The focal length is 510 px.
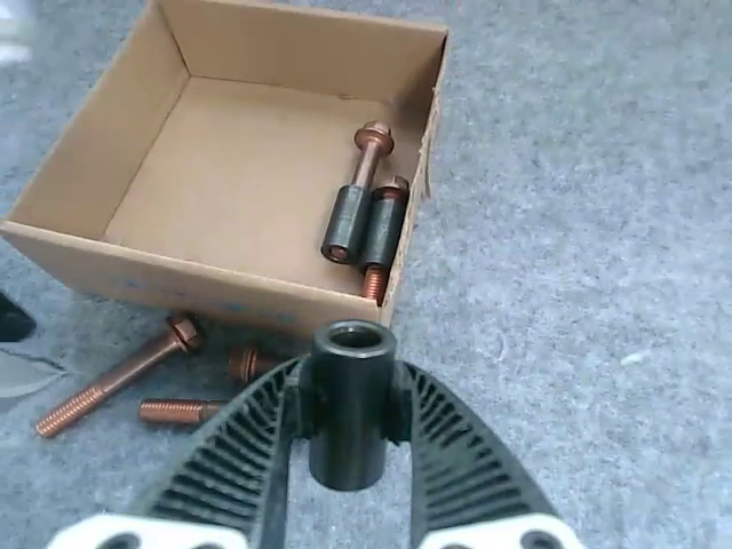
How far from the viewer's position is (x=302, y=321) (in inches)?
8.20

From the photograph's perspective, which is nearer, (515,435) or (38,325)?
(515,435)

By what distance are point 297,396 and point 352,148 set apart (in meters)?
0.187

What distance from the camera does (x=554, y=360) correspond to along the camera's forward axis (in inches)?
8.65

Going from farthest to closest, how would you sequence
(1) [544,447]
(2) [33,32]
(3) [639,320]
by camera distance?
(2) [33,32] → (3) [639,320] → (1) [544,447]

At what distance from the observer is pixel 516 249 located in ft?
0.804

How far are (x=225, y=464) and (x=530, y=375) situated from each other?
0.157 metres

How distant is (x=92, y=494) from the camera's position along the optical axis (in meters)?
0.202

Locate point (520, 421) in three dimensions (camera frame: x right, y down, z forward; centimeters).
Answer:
(5.7, 5.9, 20.9)

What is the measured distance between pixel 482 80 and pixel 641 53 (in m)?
0.095

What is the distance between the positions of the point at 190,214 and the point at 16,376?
0.340ft

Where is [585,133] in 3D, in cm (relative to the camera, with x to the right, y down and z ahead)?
(11.0, -7.5, 27.6)

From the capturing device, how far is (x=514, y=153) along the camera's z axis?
0.891ft

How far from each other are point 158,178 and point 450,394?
0.714 feet

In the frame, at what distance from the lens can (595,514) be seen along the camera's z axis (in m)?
0.192

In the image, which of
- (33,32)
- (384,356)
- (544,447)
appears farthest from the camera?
(33,32)

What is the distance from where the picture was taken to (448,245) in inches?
9.74

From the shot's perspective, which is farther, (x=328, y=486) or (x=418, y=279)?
(x=418, y=279)

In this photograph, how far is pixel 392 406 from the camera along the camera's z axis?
11.7 centimetres

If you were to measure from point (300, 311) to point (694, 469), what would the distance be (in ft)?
0.535

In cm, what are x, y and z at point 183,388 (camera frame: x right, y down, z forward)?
(-8.4, 4.9, 22.1)

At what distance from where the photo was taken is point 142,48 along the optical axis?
256 mm
